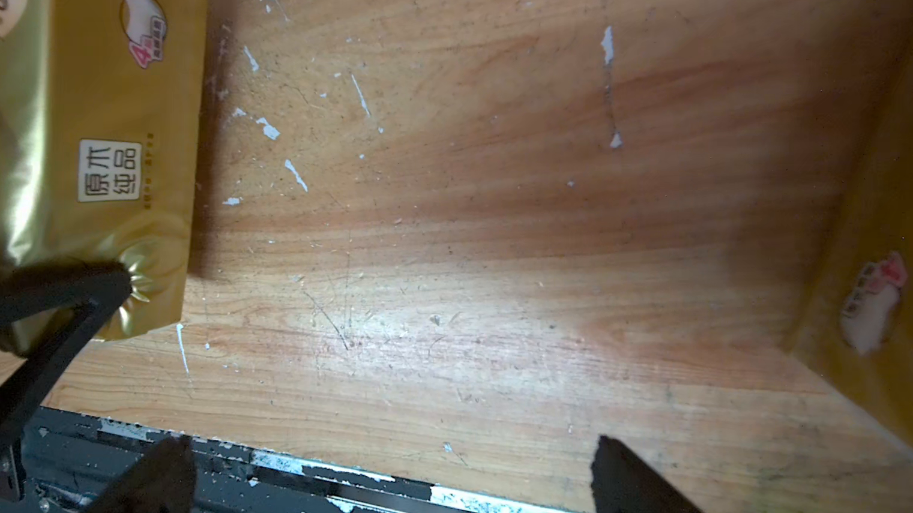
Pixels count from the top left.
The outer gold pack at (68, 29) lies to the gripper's left.
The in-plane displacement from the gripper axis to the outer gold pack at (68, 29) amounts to 0.12 m left and 0.08 m up.
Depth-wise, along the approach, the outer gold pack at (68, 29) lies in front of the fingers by 0.10 m.
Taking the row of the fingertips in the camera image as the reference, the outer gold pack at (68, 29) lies above it.
